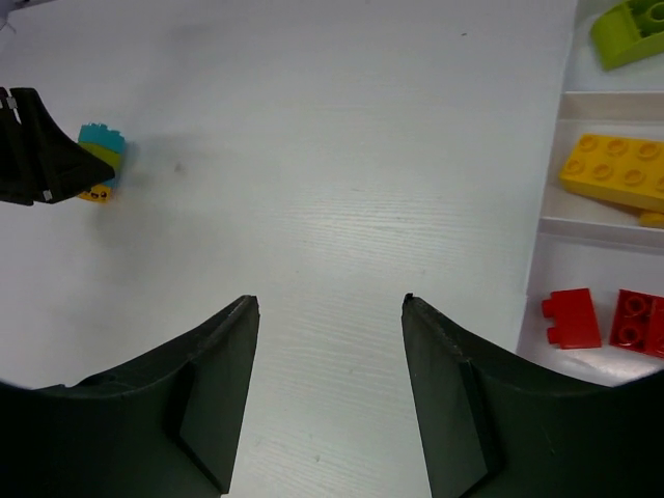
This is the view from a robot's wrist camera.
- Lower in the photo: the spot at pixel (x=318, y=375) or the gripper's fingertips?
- The spot at pixel (x=318, y=375)
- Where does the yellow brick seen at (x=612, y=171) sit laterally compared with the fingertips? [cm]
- Right 15.8 centimeters
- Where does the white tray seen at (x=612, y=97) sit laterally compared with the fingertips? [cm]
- Right 16.5 centimeters
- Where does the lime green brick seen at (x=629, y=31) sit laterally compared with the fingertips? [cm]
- Right 18.1 centimeters
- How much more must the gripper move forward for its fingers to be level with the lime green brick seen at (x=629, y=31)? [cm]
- About 17.9 centimeters
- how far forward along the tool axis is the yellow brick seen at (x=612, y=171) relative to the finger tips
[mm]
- About 99 millimeters
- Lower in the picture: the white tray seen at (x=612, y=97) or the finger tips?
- The finger tips
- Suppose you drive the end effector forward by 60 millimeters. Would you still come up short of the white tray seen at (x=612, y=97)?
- Yes
